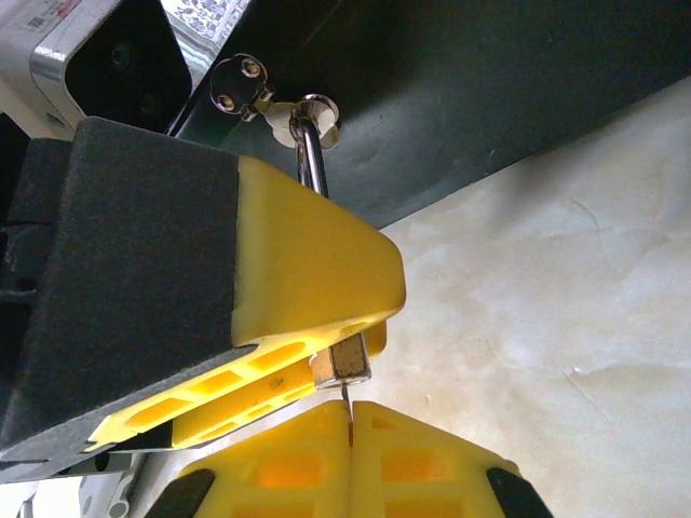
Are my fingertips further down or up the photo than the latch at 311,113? down
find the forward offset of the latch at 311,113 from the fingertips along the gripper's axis 70 mm
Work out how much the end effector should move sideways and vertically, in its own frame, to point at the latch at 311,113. left: 11 mm / up: 57 mm
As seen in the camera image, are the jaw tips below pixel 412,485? no
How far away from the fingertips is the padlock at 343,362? 16 mm
